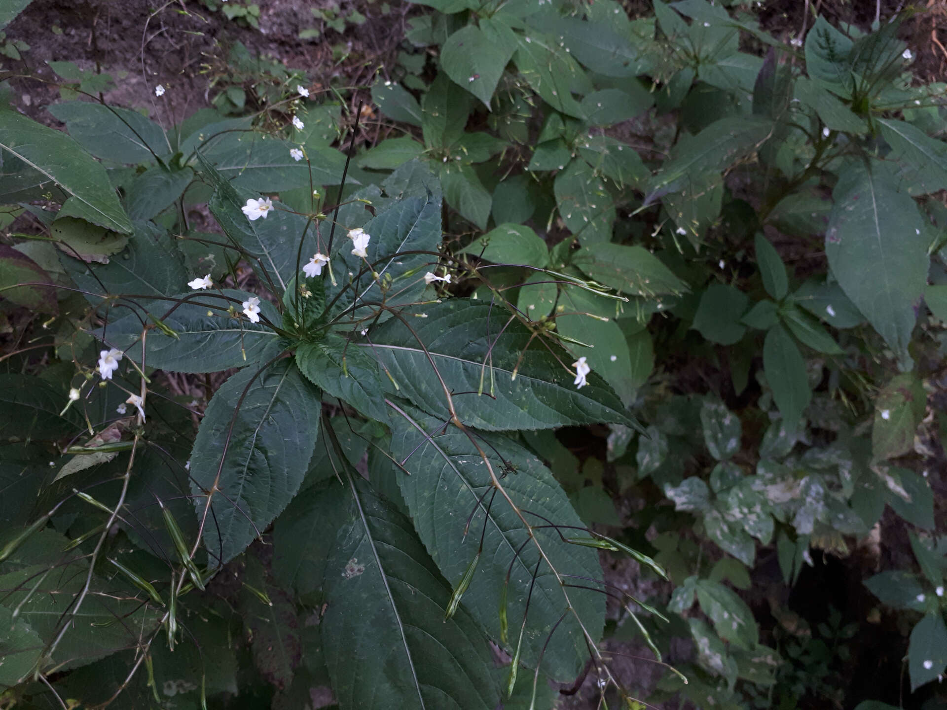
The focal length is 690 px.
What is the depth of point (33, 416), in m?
0.30
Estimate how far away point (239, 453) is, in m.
0.24
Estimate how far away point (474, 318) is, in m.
0.27
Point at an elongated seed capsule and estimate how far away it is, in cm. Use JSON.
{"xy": [181, 545], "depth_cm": 19.9}
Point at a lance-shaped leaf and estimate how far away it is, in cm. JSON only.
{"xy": [503, 537], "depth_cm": 26.2}
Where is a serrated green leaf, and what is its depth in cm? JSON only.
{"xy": [488, 370], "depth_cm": 27.1}
